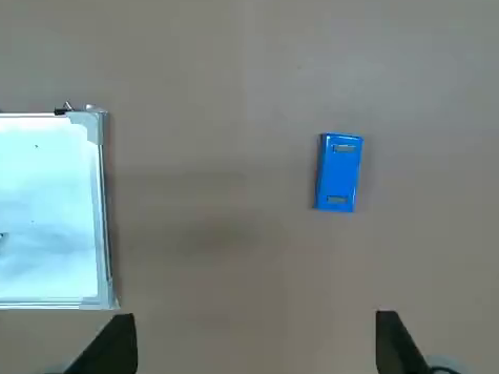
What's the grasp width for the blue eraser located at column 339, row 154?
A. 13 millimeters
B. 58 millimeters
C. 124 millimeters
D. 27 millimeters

B

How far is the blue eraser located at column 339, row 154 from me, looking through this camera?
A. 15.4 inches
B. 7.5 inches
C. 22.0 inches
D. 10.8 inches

C

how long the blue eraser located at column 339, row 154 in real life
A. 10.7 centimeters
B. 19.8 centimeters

A

